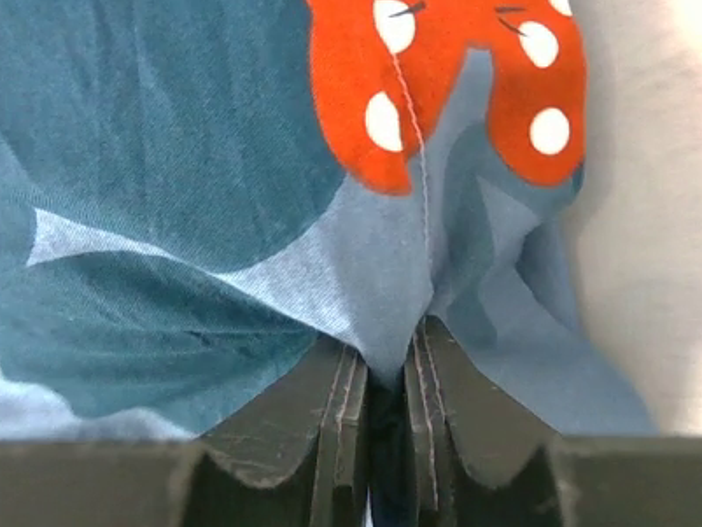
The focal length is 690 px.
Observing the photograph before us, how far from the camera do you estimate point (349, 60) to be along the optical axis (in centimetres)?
13.0

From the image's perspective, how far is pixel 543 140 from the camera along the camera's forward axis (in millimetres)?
135

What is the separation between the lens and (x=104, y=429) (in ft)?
0.555

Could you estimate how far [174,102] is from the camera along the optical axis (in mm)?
140

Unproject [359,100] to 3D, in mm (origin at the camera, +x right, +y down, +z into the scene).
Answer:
(2, -31, 130)

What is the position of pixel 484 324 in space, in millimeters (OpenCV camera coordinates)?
(27, 12, 135)

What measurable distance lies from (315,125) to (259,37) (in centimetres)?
2.1

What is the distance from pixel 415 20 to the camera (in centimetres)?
13.1

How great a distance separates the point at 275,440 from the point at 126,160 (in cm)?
8.7

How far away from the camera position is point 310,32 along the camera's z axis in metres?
0.132

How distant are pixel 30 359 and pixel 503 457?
13.4cm

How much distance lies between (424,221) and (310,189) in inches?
0.90

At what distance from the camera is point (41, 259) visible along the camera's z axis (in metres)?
0.158

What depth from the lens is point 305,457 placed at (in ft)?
0.230

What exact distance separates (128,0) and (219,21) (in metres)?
0.022

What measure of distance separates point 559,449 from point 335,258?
0.319 feet

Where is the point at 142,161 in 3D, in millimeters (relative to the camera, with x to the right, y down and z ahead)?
(-43, -21, 144)

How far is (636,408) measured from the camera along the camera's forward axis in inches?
5.56
